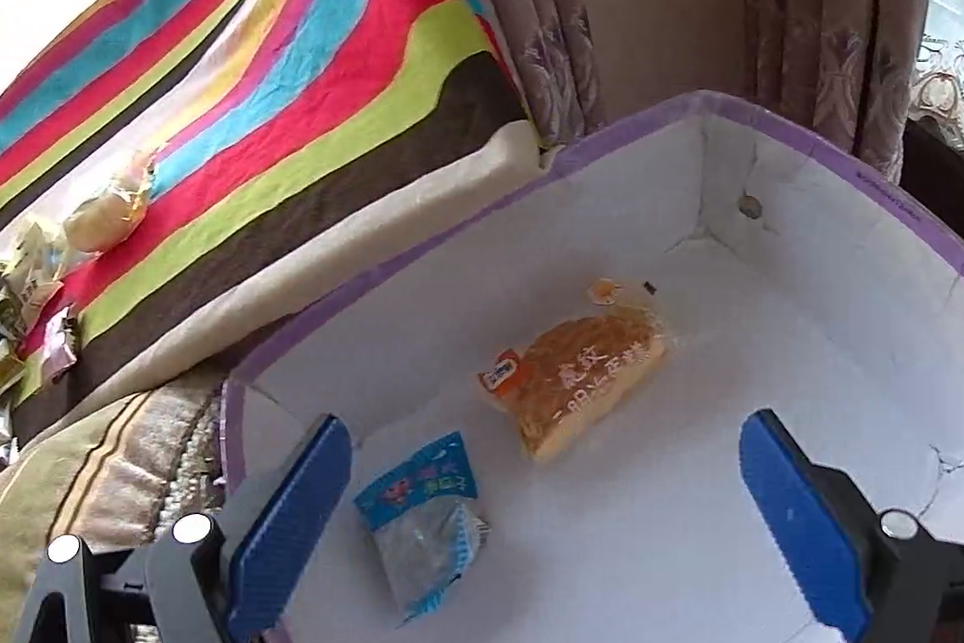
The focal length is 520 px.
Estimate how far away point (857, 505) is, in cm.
7.2
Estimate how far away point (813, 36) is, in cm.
59.9
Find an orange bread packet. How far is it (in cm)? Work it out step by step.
Pixel: (579, 374)
Edges: (511, 417), (653, 313)
Size in pixels = sqrt((653 - 511)^2 + (417 - 313)^2) = 176 px
Physical size ≈ 9.2 cm
Distance from the camera = focal length * physical size / size in pixels = 520 * 9.2 / 176 = 27.2 cm
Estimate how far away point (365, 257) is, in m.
0.221
